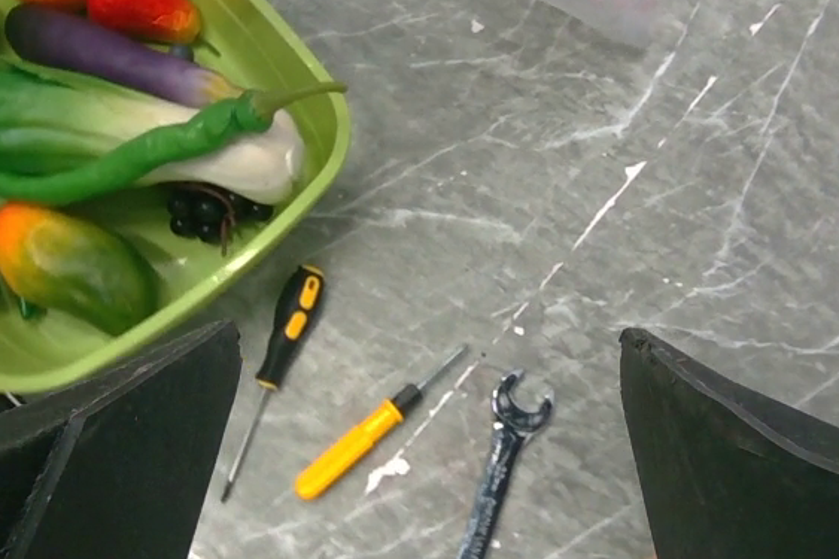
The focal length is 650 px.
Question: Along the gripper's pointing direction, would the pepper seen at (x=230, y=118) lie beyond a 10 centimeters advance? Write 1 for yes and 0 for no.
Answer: 1

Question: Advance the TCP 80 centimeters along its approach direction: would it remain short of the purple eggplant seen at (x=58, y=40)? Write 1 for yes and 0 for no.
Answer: 0

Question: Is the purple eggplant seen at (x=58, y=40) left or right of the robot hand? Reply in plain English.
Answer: Relative to my fingers, the purple eggplant seen at (x=58, y=40) is on my left.

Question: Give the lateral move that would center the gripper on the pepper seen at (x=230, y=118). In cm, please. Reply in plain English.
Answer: The horizontal offset in the image from the tool tip to the pepper seen at (x=230, y=118) is 12 centimeters left.

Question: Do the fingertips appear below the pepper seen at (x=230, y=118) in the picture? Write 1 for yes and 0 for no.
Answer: 1.

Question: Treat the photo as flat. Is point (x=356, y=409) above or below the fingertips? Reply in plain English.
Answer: Point (x=356, y=409) appears below the fingertips in the photo.

